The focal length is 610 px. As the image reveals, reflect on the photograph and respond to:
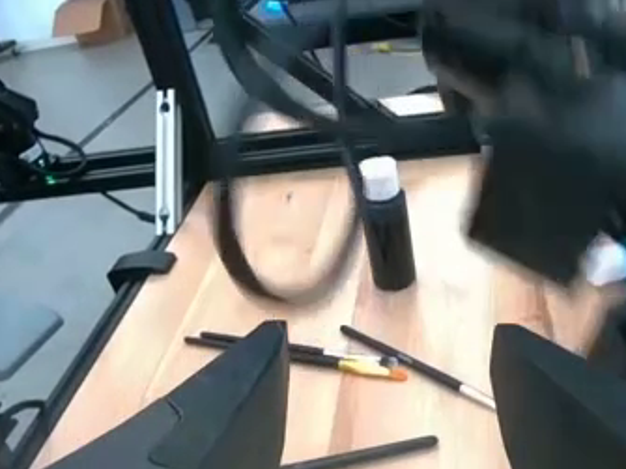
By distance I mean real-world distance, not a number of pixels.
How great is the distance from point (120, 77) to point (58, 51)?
55.17 inches

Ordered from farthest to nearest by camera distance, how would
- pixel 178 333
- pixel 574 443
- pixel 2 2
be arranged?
1. pixel 2 2
2. pixel 178 333
3. pixel 574 443

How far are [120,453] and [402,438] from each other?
1.007ft

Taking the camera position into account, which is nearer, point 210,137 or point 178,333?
point 178,333

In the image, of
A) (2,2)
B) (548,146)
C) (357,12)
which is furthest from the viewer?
(2,2)

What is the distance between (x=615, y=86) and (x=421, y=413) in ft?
0.856

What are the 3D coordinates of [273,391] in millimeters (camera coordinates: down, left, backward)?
(23, 6, -88)

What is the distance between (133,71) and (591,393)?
4.529m

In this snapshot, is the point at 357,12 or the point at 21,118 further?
the point at 357,12

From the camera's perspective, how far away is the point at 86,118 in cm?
362.2

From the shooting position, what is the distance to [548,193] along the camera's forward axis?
0.139 meters

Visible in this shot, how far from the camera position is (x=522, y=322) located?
0.402 meters

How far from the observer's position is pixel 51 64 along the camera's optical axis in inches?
191.83

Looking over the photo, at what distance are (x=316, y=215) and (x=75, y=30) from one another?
16.303 ft

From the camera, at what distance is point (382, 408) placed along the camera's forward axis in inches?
14.36

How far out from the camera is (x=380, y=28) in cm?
98.1

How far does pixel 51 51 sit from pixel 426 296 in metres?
5.548

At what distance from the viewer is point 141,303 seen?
0.517m

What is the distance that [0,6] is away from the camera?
4.957 m

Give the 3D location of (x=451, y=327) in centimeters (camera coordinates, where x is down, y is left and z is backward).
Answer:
(6.5, -9.6, -41.3)

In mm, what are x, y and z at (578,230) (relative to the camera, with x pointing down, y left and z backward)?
(-1, -62, -138)

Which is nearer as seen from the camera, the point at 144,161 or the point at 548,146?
the point at 548,146

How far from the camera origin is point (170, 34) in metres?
0.608
